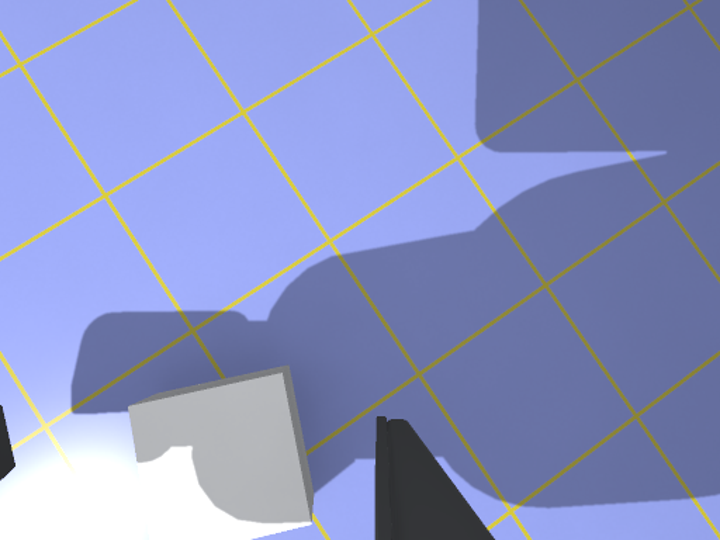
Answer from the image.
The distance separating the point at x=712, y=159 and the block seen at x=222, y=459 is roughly 12.5 cm.
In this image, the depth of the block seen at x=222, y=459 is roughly 8.5 cm.
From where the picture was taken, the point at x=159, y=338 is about 10.0 cm away.
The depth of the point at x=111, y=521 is 9.6 cm.
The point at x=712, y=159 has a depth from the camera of 11.2 cm.
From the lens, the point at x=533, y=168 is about 10.9 cm away.
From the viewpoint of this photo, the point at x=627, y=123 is 11.1 cm away.
